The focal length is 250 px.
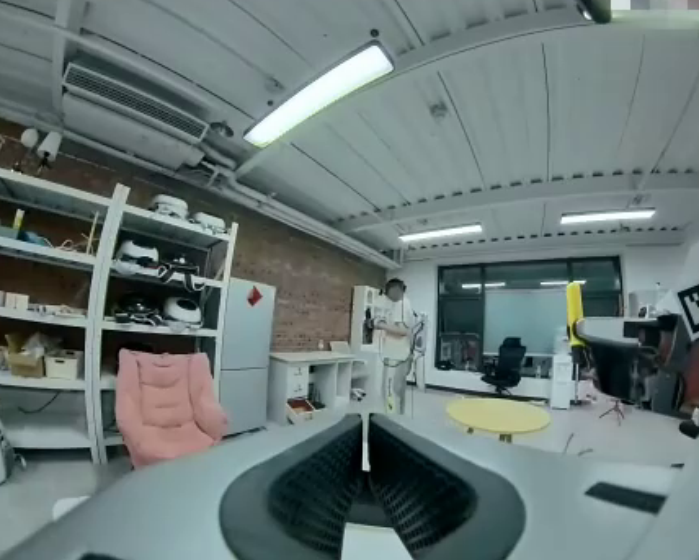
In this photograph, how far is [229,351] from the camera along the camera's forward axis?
2081 mm

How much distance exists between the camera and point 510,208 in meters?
3.047

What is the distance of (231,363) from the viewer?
6.848 ft

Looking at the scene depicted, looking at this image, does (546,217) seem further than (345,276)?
No

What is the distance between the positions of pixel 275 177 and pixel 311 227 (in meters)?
0.851

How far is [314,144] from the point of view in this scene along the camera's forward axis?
2.329 m

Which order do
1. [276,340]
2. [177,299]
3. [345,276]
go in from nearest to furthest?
[177,299]
[276,340]
[345,276]

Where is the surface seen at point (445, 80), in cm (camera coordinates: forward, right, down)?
(146.0, 67.6, -146.5)

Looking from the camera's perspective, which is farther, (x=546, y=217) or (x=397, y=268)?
(x=397, y=268)

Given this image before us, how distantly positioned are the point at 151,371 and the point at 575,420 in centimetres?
465.4

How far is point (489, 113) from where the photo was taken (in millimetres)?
1657

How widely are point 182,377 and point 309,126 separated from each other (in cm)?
216.7

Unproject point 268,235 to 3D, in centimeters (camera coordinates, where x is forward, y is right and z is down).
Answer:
(323.9, -108.8, -59.8)

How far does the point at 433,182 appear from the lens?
9.076 feet

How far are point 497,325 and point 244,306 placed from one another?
4377 mm

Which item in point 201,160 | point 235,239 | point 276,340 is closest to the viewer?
point 201,160

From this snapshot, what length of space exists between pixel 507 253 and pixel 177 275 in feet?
17.096

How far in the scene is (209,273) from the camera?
2.469 m

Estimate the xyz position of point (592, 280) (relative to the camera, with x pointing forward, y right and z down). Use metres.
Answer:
(3.356, 4.384, -0.049)

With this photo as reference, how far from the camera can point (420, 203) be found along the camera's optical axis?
325.6 centimetres

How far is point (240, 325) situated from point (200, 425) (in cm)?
104.2

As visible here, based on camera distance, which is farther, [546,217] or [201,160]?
[546,217]

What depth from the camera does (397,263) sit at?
203.37 inches
